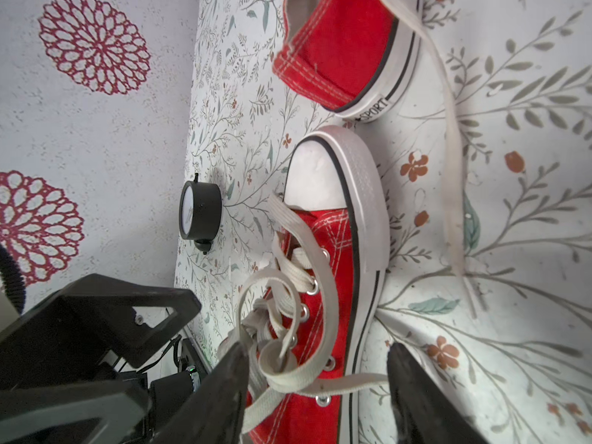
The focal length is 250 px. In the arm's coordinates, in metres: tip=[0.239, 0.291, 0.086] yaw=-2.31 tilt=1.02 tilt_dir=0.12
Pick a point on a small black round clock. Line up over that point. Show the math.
Small black round clock: pixel (200, 200)
Going straight down, the gripper lands at: (421, 324)
Error right in the image ~ -0.308 m
Error up in the image ~ 0.102 m
Image right, in the arm's axes = (cos(yaw), sin(yaw)) = (cos(-2.31), sin(-2.31)) = (-0.674, -0.739)
Image up, in the arm's axes = (-sin(yaw), cos(yaw)) = (0.739, -0.674)
Move = error right * image right + error up * image up = -0.308 * (-0.674, -0.739) + 0.102 * (0.739, -0.674) = (0.283, 0.159) m
New position = tip + move = (0.239, 0.291) + (0.283, 0.159) = (0.522, 0.450) m
Distance to move = sqrt(0.283**2 + 0.159**2) = 0.325 m
Lined up before moving (within 0.02 m)? 0.325 >= 0.02, so no
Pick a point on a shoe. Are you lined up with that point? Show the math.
Shoe: pixel (344, 60)
Going straight down, the gripper lands at: (421, 324)
Error right in the image ~ -0.009 m
Error up in the image ~ 0.131 m
Image right, in the arm's axes = (cos(yaw), sin(yaw)) = (cos(-2.31), sin(-2.31)) = (-0.674, -0.739)
Image up, in the arm's axes = (-sin(yaw), cos(yaw)) = (0.739, -0.674)
Move = error right * image right + error up * image up = -0.009 * (-0.674, -0.739) + 0.131 * (0.739, -0.674) = (0.103, -0.082) m
New position = tip + move = (0.239, 0.291) + (0.103, -0.082) = (0.342, 0.209) m
Distance to move = sqrt(0.103**2 + (-0.082)**2) = 0.132 m
Lined up (within 0.02 m)? 0.132 >= 0.02, so no
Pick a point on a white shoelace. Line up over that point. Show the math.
White shoelace: pixel (454, 166)
Going straight down, the gripper lands at: (421, 324)
Error right in the image ~ 0.024 m
Error up in the image ~ 0.080 m
Image right, in the arm's axes = (cos(yaw), sin(yaw)) = (cos(-2.31), sin(-2.31)) = (-0.674, -0.739)
Image up, in the arm's axes = (-sin(yaw), cos(yaw)) = (0.739, -0.674)
Move = error right * image right + error up * image up = 0.024 * (-0.674, -0.739) + 0.080 * (0.739, -0.674) = (0.043, -0.072) m
New position = tip + move = (0.239, 0.291) + (0.043, -0.072) = (0.282, 0.219) m
Distance to move = sqrt(0.043**2 + (-0.072)**2) = 0.084 m
Lined up before moving (within 0.02 m)? 0.084 >= 0.02, so no
